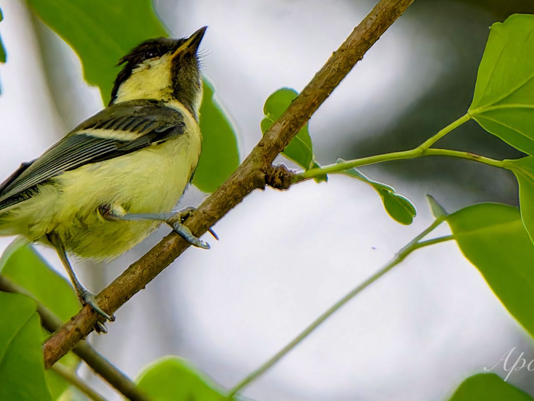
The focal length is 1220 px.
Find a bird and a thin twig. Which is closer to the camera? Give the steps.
Bird: pixel (101, 171), depth ≈ 45.9 cm
Thin twig: pixel (342, 302), depth ≈ 35.3 cm
Comparison: 35.3 < 45.9
Closer to the camera: thin twig
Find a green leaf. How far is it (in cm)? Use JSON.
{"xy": [114, 34], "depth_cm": 36.7}
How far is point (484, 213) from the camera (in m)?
0.345
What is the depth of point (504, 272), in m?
0.346
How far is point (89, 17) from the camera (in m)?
0.365
